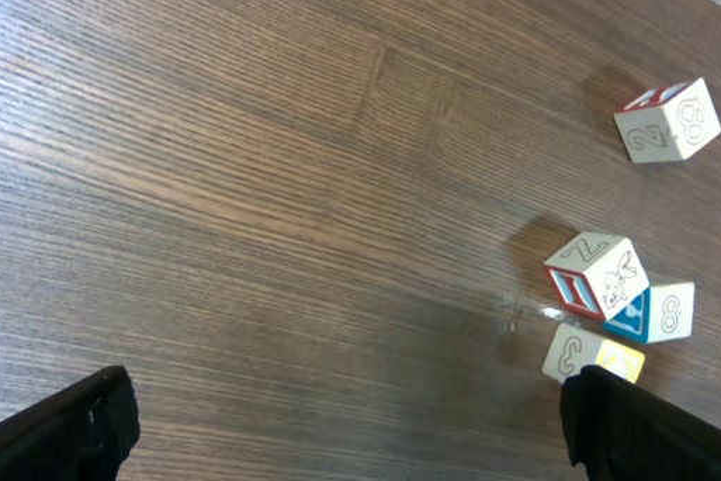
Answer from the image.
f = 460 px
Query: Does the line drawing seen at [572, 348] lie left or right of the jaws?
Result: right
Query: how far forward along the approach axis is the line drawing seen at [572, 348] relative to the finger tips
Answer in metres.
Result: 0.109
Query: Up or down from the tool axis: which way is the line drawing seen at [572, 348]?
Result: down
